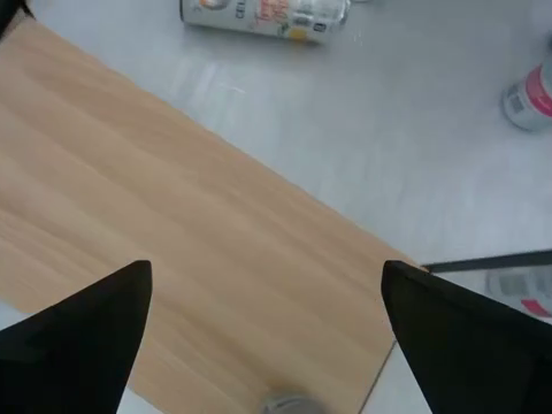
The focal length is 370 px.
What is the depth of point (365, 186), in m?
0.360
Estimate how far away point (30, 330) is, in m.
0.064
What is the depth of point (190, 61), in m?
0.374
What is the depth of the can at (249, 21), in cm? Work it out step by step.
True size ≈ 15.5 cm
Edges: (183, 21), (345, 21)
Size in the image = 345 − 183 = 162 px
Distance = focal length × true size / size in the image = 370 × 15.5 / 162 = 35.4 cm
